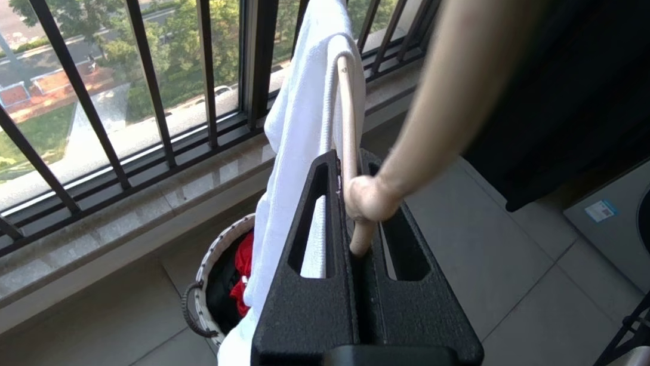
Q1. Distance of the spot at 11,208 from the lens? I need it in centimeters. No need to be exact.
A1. 74

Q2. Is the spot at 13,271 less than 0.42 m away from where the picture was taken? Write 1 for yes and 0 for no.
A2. 0

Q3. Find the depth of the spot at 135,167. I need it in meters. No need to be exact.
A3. 0.85

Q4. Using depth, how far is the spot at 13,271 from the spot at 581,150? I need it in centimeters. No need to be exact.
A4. 115

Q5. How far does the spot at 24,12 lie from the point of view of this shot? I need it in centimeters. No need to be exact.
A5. 50

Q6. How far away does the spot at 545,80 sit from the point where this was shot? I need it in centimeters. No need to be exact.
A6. 74

